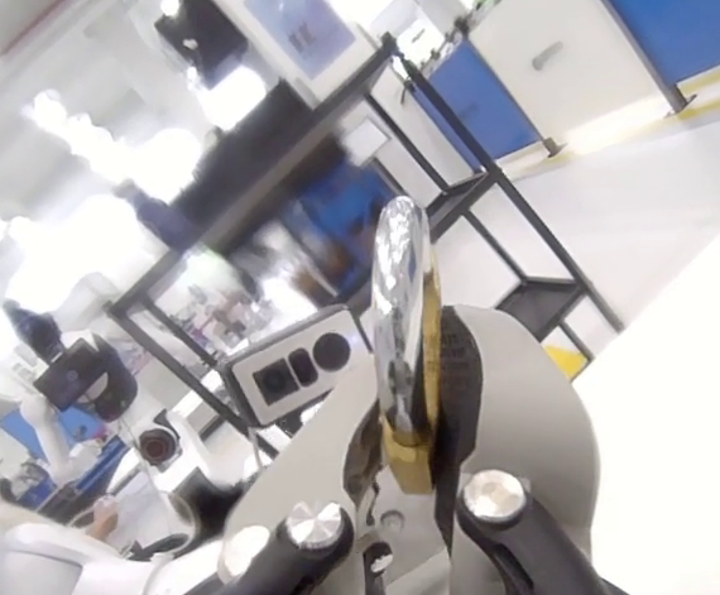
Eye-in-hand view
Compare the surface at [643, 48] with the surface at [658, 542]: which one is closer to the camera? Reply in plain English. It's the surface at [658, 542].
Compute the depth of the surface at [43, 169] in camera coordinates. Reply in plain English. 5.30 metres, roughly.
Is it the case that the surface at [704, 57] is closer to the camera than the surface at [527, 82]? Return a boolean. true
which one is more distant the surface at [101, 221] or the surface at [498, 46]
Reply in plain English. I think the surface at [101, 221].
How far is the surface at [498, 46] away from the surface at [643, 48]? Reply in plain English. My estimate is 1.19 metres.
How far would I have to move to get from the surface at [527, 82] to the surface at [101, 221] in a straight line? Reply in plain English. ~3.40 metres
